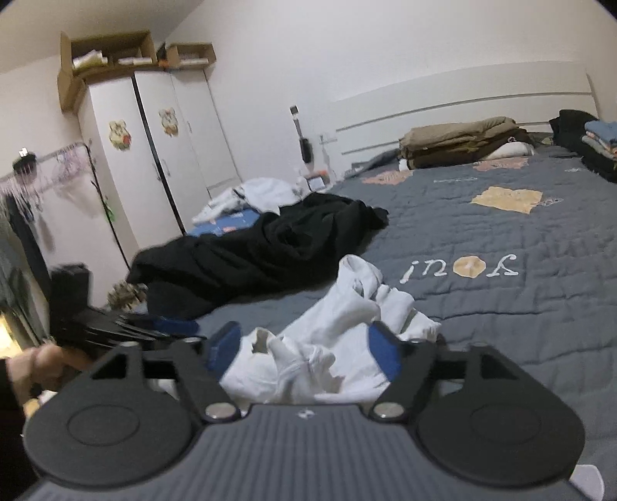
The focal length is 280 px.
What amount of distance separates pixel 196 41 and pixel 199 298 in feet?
9.213

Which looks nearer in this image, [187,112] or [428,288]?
[428,288]

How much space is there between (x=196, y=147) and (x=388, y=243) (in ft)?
7.061

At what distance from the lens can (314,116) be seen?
6.282 feet

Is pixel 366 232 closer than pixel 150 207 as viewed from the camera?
Yes

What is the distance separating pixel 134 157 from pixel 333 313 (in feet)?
6.946

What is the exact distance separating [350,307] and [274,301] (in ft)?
0.784

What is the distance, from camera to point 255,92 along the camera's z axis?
2066 millimetres

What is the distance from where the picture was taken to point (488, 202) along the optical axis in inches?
25.73

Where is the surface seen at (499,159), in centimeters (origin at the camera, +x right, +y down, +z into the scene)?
(88.8, -45.3, 103.4)

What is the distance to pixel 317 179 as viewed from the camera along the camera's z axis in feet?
6.586

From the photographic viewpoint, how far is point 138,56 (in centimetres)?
169.2

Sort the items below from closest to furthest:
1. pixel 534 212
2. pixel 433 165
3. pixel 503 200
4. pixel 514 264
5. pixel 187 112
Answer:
pixel 514 264 → pixel 534 212 → pixel 503 200 → pixel 433 165 → pixel 187 112

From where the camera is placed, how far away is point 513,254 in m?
0.392

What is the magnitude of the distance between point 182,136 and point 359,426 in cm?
250.0

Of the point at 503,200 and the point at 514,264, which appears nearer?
the point at 514,264

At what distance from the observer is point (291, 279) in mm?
515

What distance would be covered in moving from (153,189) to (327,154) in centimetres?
133.8

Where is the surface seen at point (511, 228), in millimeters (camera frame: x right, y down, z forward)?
(428, -62, 481)

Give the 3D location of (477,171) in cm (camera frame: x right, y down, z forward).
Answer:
(68.9, -34.8, 96.4)

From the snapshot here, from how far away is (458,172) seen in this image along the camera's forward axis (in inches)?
40.73

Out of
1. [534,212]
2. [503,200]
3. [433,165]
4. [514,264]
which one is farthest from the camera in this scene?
[433,165]

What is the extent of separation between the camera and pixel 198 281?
1.797ft
